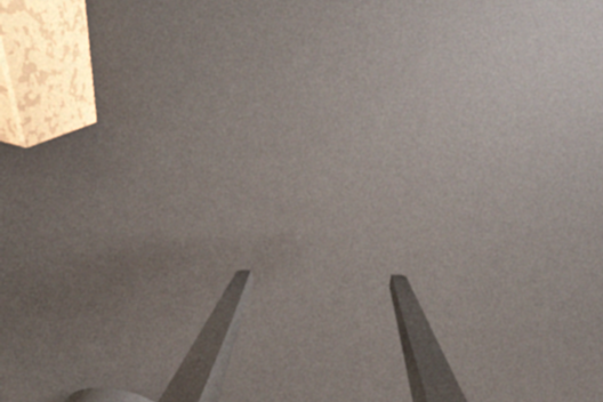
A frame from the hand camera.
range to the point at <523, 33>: 10.7 cm
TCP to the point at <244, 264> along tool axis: 3.8 cm
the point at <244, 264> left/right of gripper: Left
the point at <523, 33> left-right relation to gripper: Right
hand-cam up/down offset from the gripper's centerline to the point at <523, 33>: Up by 8.6 cm
